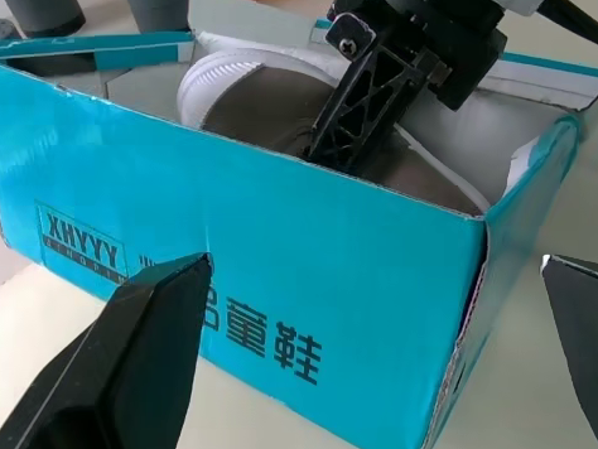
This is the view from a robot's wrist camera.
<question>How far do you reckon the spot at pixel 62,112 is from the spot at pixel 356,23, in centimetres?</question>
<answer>9.3 centimetres</answer>
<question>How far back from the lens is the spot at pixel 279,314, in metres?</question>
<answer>0.130 metres</answer>
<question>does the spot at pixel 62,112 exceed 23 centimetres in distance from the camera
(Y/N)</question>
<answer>N</answer>
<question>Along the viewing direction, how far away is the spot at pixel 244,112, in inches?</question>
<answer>7.4 inches</answer>
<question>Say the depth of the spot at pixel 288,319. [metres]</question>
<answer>0.129 metres</answer>
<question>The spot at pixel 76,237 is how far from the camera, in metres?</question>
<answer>0.172 metres</answer>
